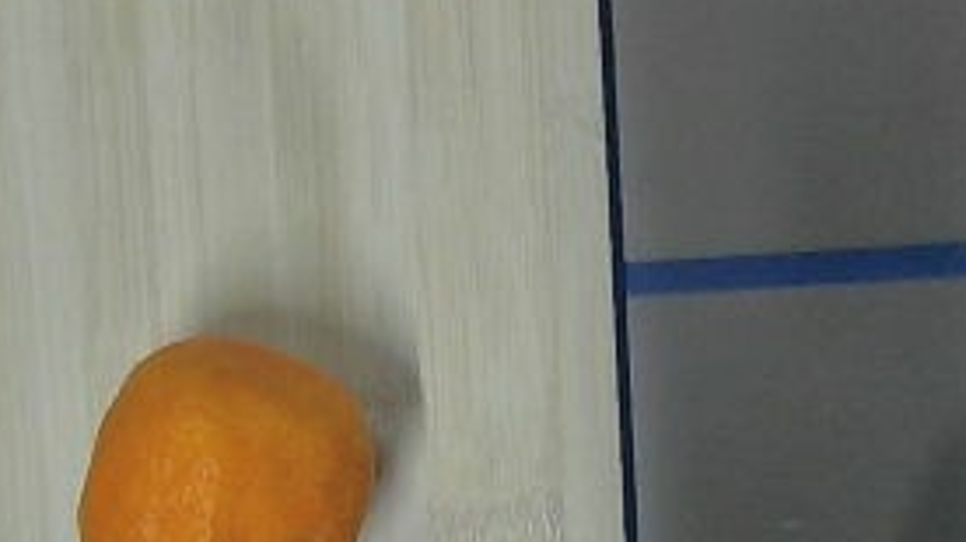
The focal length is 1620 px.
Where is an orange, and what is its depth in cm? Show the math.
Position in the image: (225, 487)
Endpoints: (92, 445), (358, 534)
Apparent size = sqrt((358 - 92)**2 + (534 - 445)**2) = 280 px
Real size ~ 6.9 cm
Depth = focal length * real size / apparent size = 1620 * 6.9 / 280 = 39.9 cm
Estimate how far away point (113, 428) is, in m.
0.400
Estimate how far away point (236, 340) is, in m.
0.422
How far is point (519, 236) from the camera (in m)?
0.452
